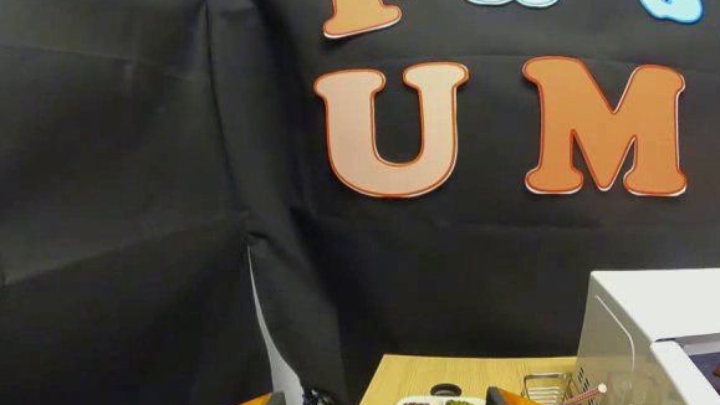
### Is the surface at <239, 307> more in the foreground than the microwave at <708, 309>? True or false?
False.

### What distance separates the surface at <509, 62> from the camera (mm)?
720

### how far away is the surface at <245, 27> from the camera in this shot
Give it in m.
0.936

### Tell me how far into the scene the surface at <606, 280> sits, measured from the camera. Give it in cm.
49.2

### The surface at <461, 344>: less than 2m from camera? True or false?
True.

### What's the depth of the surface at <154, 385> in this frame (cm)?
58.6

